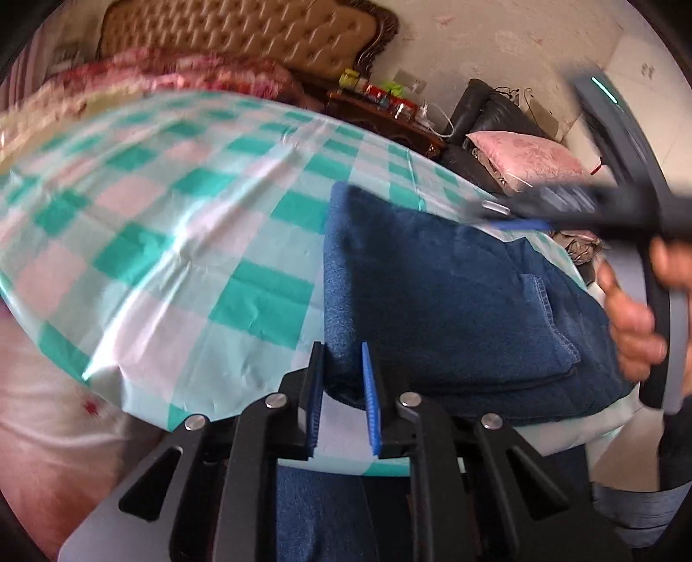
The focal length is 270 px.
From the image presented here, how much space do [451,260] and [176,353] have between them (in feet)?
0.80

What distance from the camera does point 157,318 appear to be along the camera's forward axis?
0.13 metres

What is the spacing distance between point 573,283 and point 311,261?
18.35 inches

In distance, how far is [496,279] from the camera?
0.860 feet

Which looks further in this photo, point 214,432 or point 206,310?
point 206,310

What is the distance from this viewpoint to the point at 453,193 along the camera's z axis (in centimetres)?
45.0

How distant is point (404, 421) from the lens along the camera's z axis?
71 mm

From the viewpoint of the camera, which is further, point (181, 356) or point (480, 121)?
point (480, 121)

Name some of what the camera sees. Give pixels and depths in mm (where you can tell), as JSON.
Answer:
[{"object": "tufted headboard", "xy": [242, 34]}, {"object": "red floral blanket", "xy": [172, 73]}, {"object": "dark blue pants", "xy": [454, 302], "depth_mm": 210}, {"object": "pink pillow", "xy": [527, 159], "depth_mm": 722}, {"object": "teal-and-white checked cloth", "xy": [172, 215], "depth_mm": 182}, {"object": "wooden nightstand", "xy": [384, 116], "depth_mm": 956}]

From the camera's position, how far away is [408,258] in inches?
8.84

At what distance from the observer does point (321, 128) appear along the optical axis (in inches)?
17.63

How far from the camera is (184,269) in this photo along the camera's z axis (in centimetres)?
15.6

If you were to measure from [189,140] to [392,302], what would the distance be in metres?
0.32

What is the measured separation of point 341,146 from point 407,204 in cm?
17.1

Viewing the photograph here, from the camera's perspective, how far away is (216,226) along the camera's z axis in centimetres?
19.2

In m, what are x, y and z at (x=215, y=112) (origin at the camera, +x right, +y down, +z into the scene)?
(-0.230, -0.307, 0.363)

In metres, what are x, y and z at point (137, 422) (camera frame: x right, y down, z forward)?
(-0.106, 0.070, 0.092)
